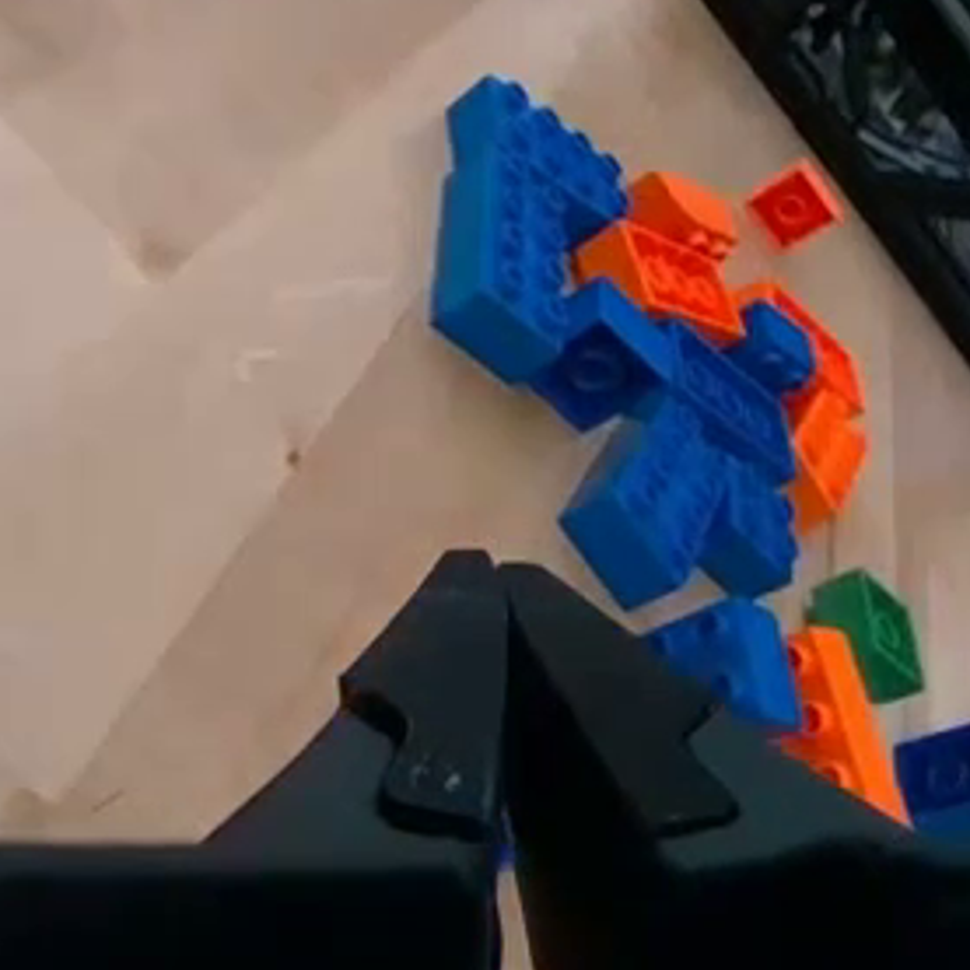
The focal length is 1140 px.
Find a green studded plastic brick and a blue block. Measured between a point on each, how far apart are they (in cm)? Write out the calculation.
Green studded plastic brick: at (845, 600), depth ≈ 37.4 cm
Blue block: at (642, 509), depth ≈ 29.4 cm
Offset across the image ≈ 9.2 cm
Depth offset = 37.4 − 29.4 = 8.0 cm
Straight-line distance = √(offset across the image² + depth offset²) = √(9.2² + 8.0²) = 12.2 cm
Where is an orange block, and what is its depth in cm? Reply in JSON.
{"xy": [663, 274], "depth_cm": 37.4}
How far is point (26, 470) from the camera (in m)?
0.19
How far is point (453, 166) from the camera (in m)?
0.35
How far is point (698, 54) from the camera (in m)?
0.62
